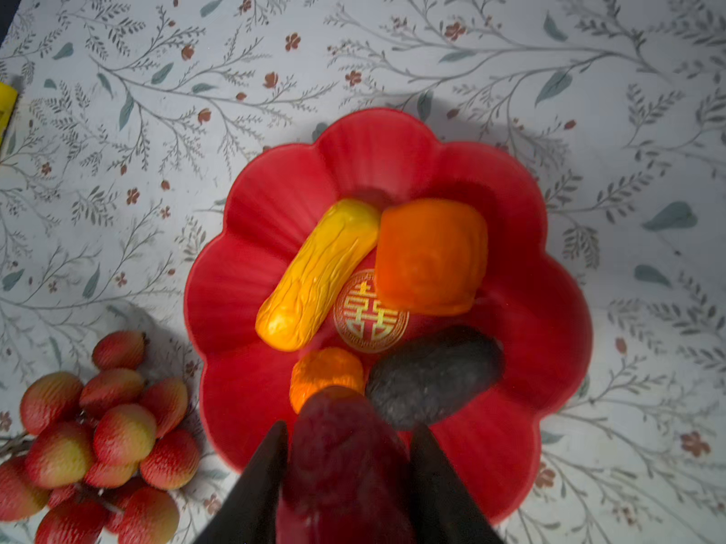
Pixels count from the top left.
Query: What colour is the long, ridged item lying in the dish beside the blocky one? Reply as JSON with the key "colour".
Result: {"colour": "yellow"}
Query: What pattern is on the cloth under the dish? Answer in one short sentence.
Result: The cloth has a pattern of leafy sprigs and small flowers.
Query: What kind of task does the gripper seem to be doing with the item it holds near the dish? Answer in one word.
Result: Pick-and-place
Query: From where this photo was taken, how far away is point 5,136 in meters? Round it.
Result: 0.34
